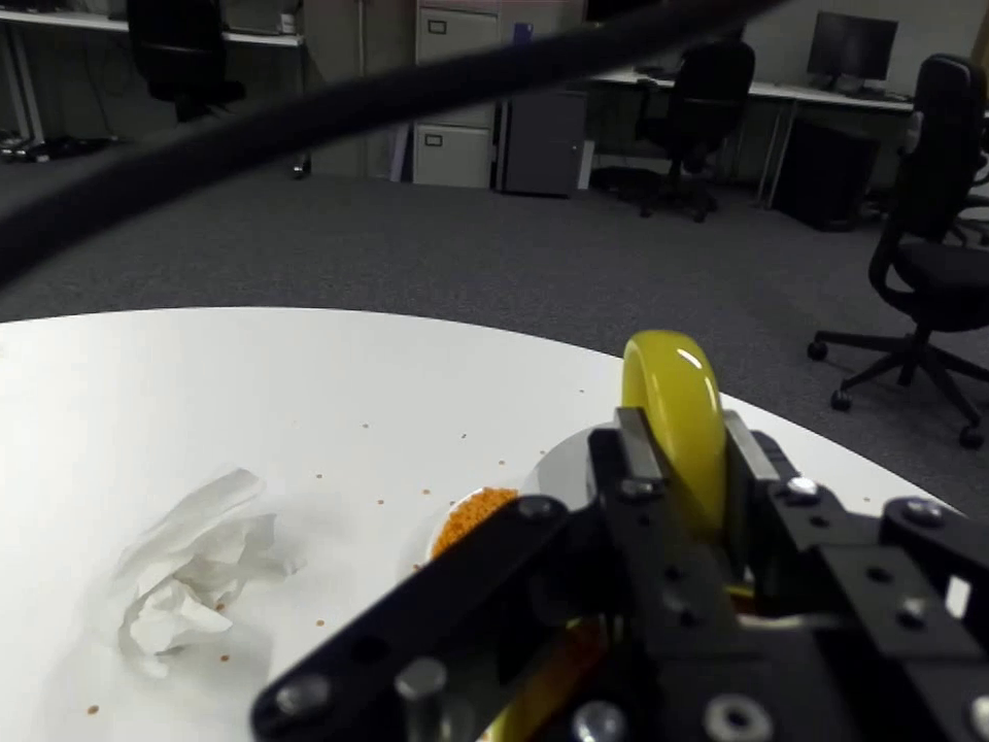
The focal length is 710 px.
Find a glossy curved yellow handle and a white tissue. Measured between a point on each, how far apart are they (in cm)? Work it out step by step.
Glossy curved yellow handle: at (670, 388), depth ≈ 15.7 cm
White tissue: at (190, 563), depth ≈ 39.7 cm
Difference across the image ≈ 24.8 cm
Depth difference = 39.7 - 15.7 = 24.0 cm
Straight-line distance = sqrt(difference across the image^2 + depth difference^2) = sqrt(24.8^2 + 24.0^2) = 34.5 cm
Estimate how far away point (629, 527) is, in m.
0.108
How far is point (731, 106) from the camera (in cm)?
397.0
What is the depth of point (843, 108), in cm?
449.5
